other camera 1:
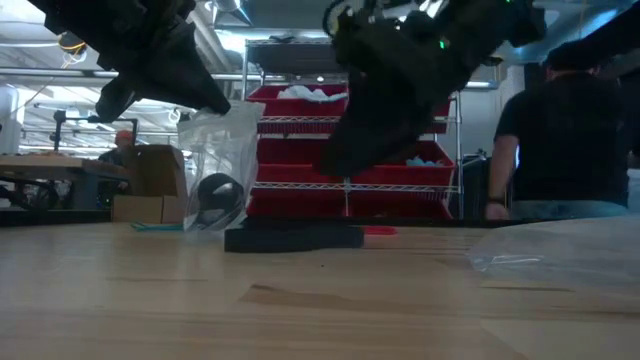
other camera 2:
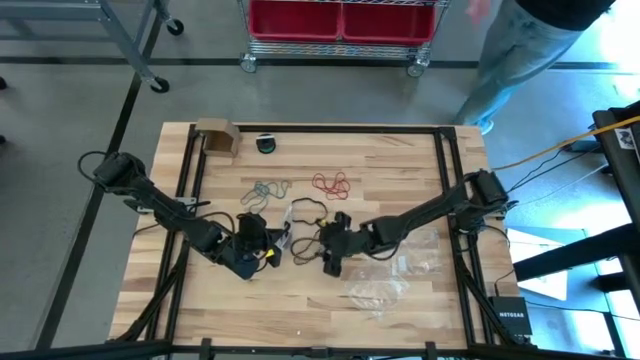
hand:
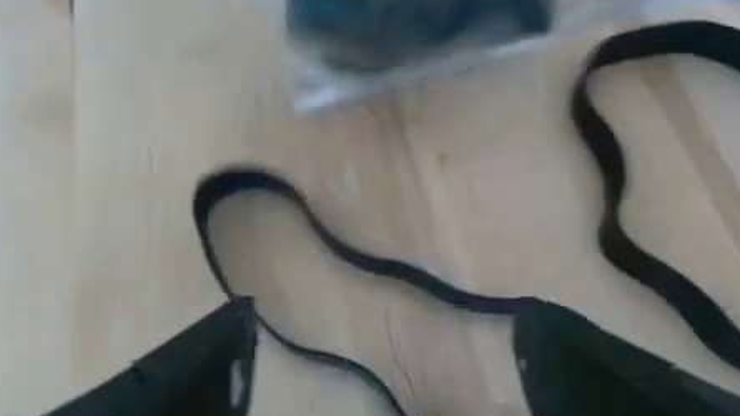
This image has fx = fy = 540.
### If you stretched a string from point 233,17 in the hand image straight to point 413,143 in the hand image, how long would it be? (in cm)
9.6 cm.

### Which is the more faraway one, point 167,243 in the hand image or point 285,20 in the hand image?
Point 285,20 in the hand image.

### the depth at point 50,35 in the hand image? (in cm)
22.1 cm.

